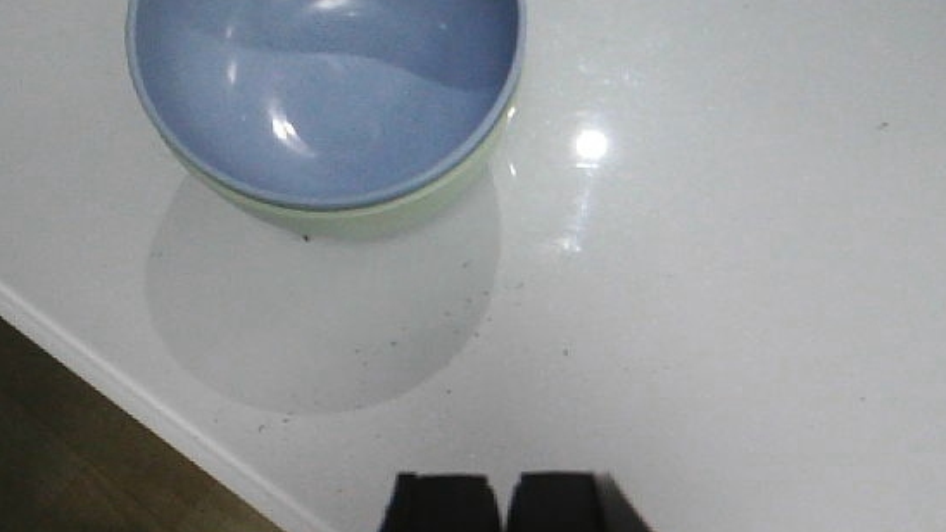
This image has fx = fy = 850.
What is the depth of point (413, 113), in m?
0.34
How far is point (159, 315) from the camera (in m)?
0.33
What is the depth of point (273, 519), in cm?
30.2
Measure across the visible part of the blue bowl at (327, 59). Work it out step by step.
Physical size ≈ 13.0 cm
Edges: (130, 63), (520, 63)
Size in the image = 520 − 130 = 390 px
